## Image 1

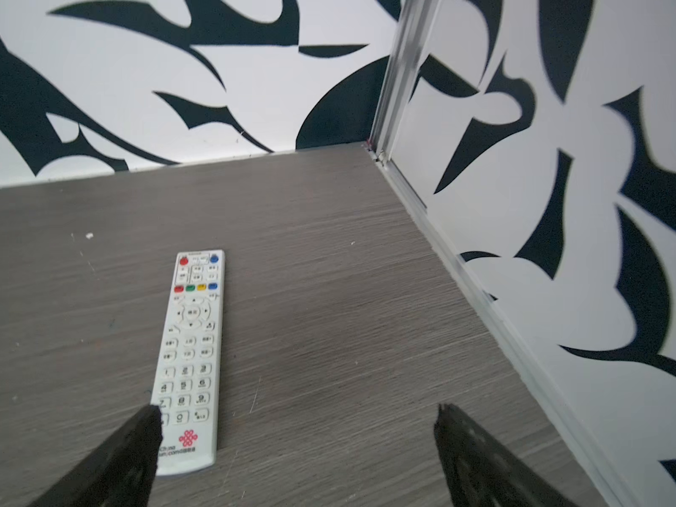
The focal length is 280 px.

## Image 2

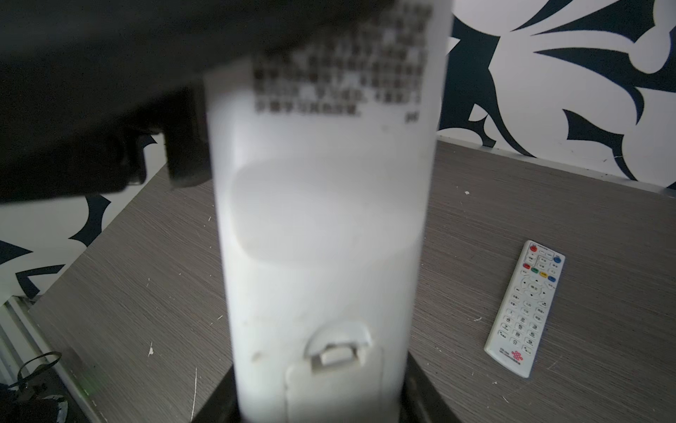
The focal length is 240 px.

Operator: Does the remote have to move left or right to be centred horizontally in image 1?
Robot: right
